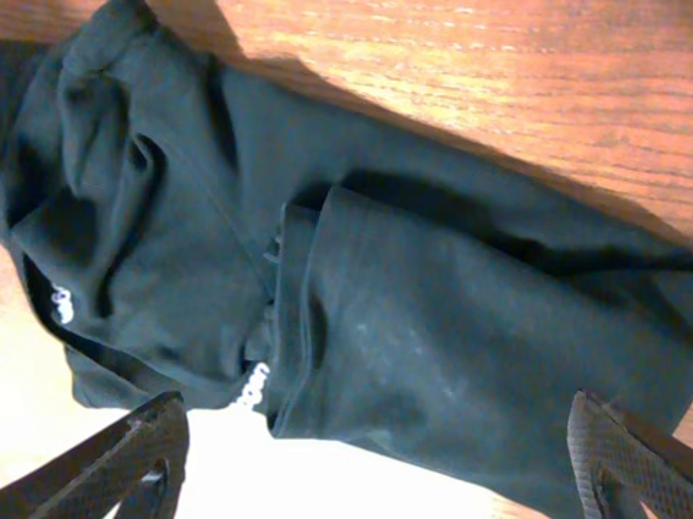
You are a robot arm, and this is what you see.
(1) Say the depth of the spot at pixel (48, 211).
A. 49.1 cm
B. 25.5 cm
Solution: B
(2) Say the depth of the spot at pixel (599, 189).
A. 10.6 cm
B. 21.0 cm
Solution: B
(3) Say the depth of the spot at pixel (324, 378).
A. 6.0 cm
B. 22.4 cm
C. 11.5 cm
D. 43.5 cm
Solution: B
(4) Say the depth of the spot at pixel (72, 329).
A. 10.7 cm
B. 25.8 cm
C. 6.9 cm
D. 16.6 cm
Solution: B
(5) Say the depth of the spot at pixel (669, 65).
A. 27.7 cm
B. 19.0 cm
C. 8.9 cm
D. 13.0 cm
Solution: B
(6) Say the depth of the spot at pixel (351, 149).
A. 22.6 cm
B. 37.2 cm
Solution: A
